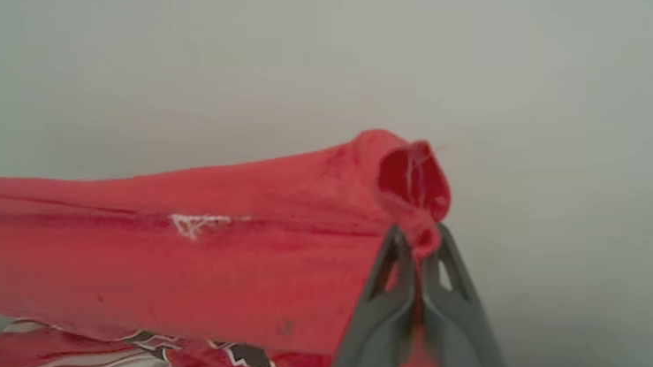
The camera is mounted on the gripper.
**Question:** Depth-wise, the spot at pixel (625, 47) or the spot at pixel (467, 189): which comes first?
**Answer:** The spot at pixel (625, 47) is closest.

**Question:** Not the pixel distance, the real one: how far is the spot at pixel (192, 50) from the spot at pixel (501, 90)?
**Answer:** They're about 0.195 meters apart.

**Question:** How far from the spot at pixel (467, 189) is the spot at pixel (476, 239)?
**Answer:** Best guess: 0.048 meters.

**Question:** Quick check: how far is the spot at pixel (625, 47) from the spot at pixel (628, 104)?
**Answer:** Estimated: 0.033 meters.

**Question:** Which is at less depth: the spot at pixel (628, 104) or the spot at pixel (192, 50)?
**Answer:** The spot at pixel (628, 104), I think.

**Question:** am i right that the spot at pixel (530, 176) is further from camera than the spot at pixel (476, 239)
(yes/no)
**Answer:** no

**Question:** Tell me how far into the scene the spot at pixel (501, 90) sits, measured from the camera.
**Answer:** Depth: 0.236 meters.

